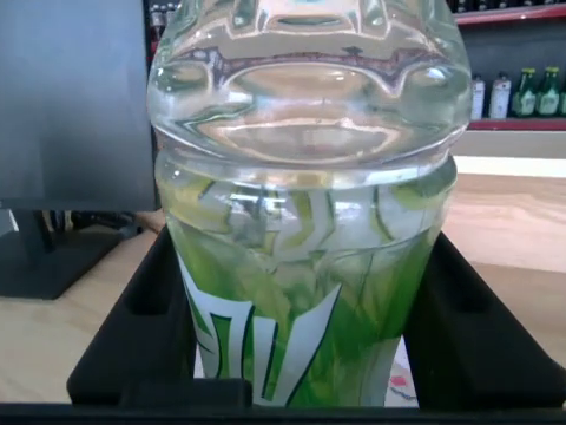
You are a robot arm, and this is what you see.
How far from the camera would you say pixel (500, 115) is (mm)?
1674 mm or so.
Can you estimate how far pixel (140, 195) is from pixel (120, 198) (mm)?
Just about 29 mm.
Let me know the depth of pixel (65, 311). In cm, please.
The depth is 47 cm.
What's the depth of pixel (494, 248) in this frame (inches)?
Around 20 in.
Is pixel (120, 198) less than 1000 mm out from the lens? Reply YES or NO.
YES.
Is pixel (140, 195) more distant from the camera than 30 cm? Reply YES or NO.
YES.
